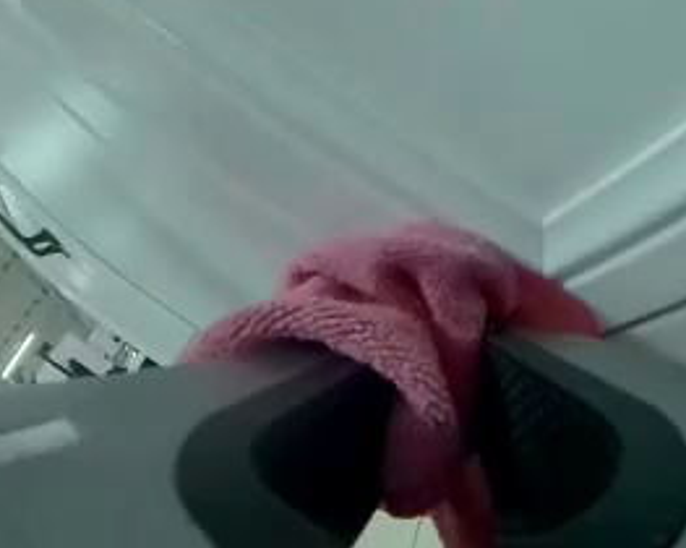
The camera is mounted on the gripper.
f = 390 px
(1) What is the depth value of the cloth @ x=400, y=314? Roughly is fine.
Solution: 10 centimeters
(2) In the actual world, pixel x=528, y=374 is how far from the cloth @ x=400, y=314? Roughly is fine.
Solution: 3 centimeters
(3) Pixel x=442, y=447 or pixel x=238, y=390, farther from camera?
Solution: pixel x=442, y=447
